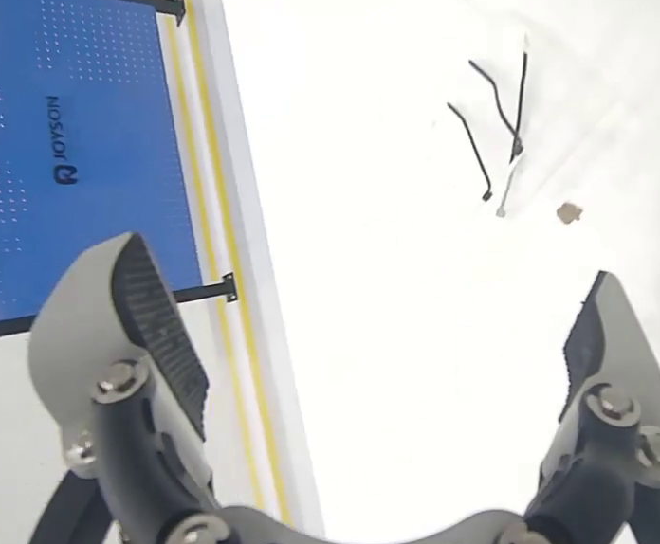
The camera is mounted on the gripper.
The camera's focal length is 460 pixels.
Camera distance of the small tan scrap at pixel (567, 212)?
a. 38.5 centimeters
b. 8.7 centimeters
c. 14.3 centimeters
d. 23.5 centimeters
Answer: d. 23.5 centimeters
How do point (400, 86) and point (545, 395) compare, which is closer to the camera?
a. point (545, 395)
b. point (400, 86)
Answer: a. point (545, 395)
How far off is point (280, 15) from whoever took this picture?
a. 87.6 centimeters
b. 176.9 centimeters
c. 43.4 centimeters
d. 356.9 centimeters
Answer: c. 43.4 centimeters
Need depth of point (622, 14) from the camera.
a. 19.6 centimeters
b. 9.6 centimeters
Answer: a. 19.6 centimeters
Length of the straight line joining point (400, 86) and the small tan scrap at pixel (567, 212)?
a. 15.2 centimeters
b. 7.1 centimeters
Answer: a. 15.2 centimeters
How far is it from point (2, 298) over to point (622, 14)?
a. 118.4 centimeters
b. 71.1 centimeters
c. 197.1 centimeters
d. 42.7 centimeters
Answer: c. 197.1 centimeters
